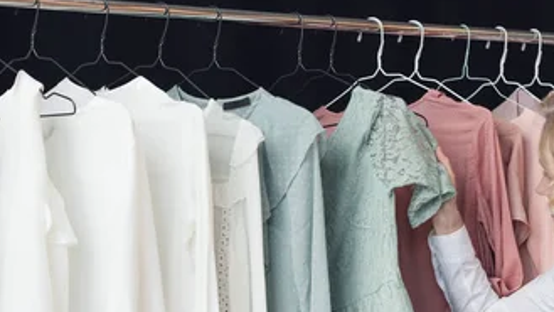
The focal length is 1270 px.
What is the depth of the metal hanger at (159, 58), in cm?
337.0
